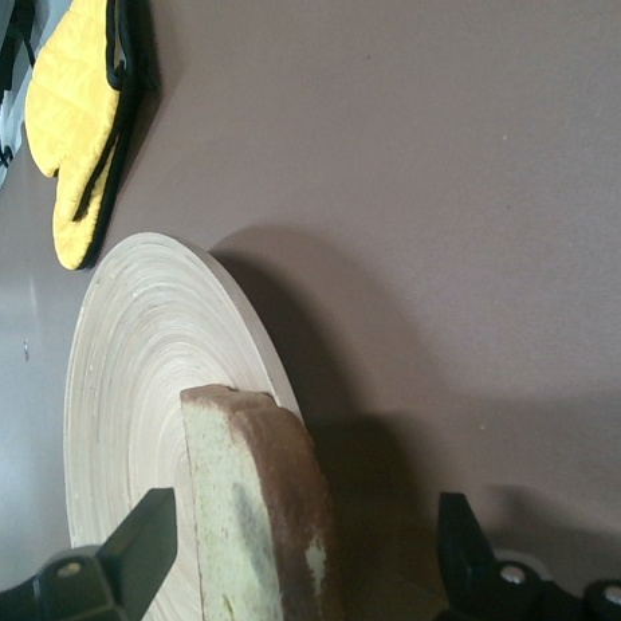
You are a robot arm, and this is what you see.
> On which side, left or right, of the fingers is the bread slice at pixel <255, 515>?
Left, judging by the image.
